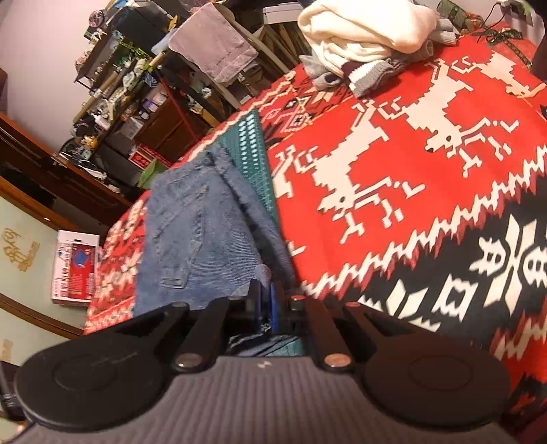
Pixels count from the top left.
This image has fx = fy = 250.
Input: Distance of the spot at pixel (x=267, y=198) from the lens? Report lengths in centimeters.
Output: roughly 28 centimetres
Input: Please give distance of the spot at pixel (x=259, y=199) from the spot at pixel (x=77, y=300). Report lengths in centimeters.
Output: roughly 160 centimetres
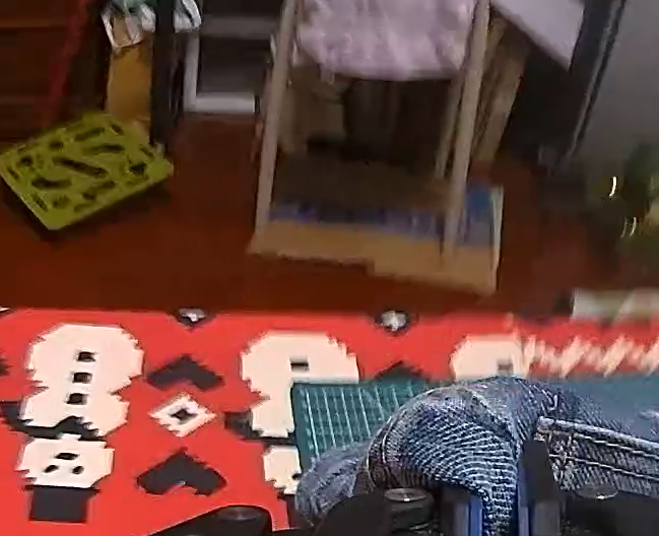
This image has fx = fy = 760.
Input: Distance of the spot at pixel (x=341, y=25) from the lens? Report lengths in centimeters.
Output: roughly 114 centimetres
Input: Please give distance of the spot at pixel (x=286, y=464) from the spot at pixel (x=192, y=160). Report lengths in centimeters.
Output: roughly 137 centimetres
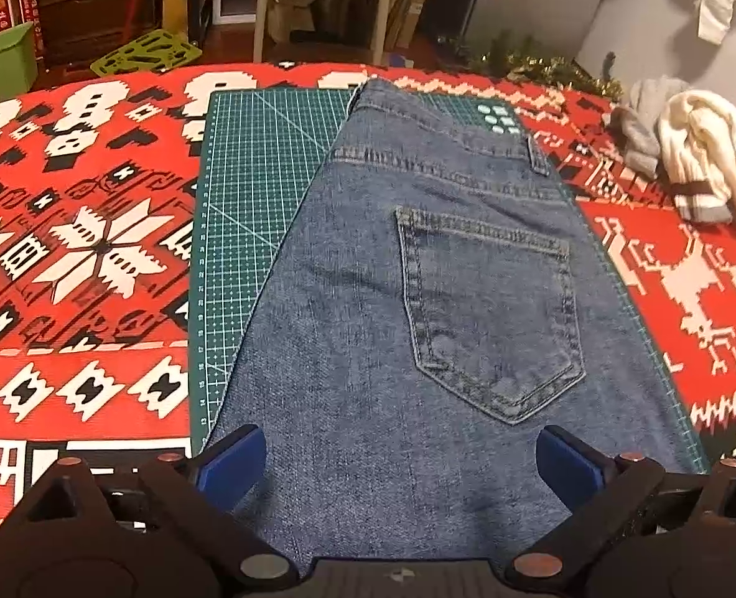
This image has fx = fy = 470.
Input: Distance of the spot at pixel (x=662, y=535) from the lens? Report lengths in centimeters.
Output: roughly 6 centimetres
Input: Please give distance of the spot at pixel (x=625, y=302) from the spot at pixel (x=411, y=402). Report lengths in centimeters.
Output: roughly 19 centimetres
